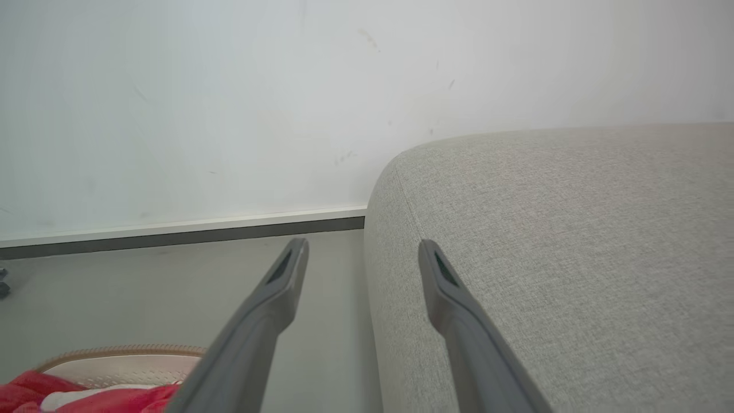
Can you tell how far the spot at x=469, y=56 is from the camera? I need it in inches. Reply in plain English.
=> The distance from the camera to the spot at x=469, y=56 is 20.5 inches.
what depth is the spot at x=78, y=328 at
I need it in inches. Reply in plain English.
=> In camera coordinates, the spot at x=78, y=328 has a depth of 21.3 inches.
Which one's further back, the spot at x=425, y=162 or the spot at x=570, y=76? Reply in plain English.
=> Of the two, the spot at x=425, y=162 and the spot at x=570, y=76, the farther is the spot at x=570, y=76.
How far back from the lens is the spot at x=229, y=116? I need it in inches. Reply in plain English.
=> The depth of the spot at x=229, y=116 is 21.5 inches.
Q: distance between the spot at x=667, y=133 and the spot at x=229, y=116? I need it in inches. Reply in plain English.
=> Between the spot at x=667, y=133 and the spot at x=229, y=116, the distance is 26.6 inches.
